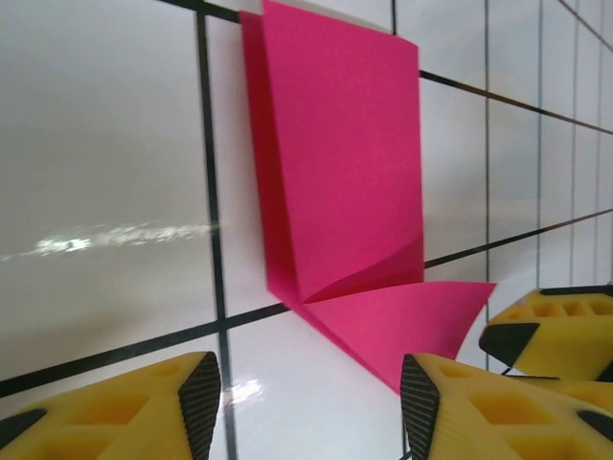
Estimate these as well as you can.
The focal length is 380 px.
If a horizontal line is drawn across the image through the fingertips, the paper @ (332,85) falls above it.
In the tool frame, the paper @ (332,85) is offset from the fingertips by 0.009 meters to the right, 0.058 meters up and 0.087 meters forward.
